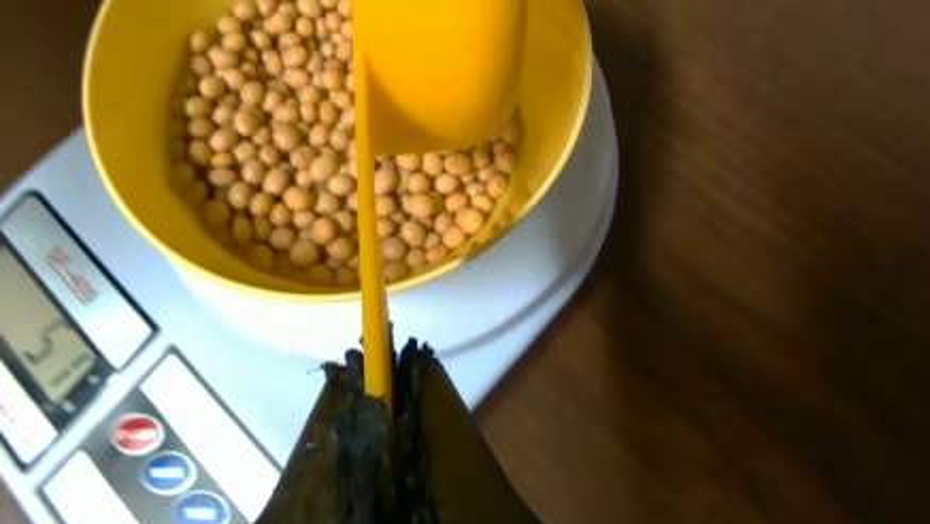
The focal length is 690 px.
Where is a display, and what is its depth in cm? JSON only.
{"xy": [26, 318], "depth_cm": 21.0}
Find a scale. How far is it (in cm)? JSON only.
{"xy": [130, 388], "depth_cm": 19.8}
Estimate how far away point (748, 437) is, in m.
0.197
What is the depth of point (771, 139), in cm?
23.1
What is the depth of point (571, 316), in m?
0.214
